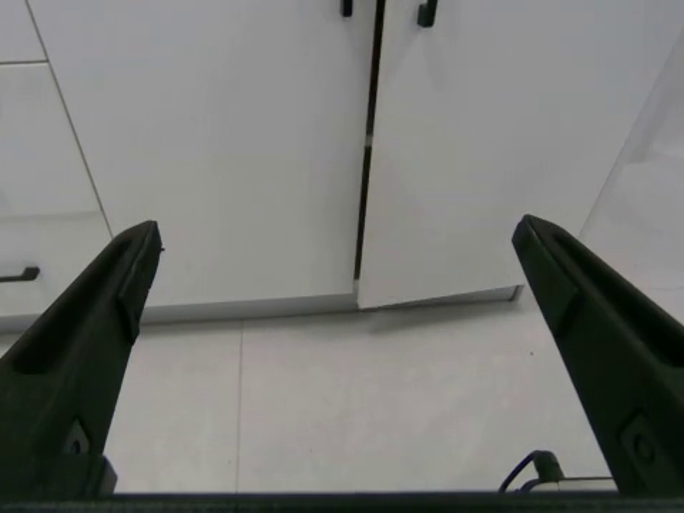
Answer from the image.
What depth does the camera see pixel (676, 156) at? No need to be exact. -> ~1.47 m
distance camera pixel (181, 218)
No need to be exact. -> ~0.68 m
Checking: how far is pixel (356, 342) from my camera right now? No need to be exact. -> ~0.88 m
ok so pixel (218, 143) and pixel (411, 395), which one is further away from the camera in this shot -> pixel (411, 395)
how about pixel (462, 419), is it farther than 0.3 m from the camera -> yes
